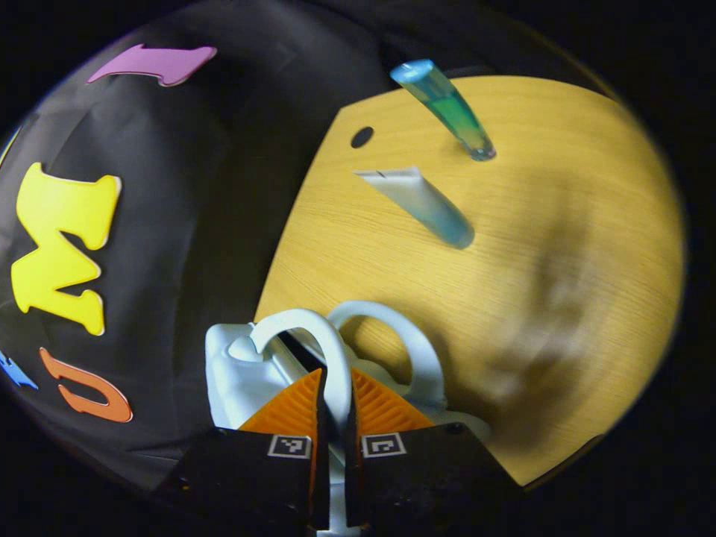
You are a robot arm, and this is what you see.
the spot at (490, 245) camera range: 7.1 in
range to the spot at (412, 100): 11.4 in
the spot at (231, 127) z distance from camera: 11.0 in
spatial distance the spot at (453, 353) to the spot at (340, 200): 10.6 in
direct distance the spot at (231, 127)–the spot at (412, 100): 11.9 in
the spot at (453, 353) distance from lens: 7.0 in
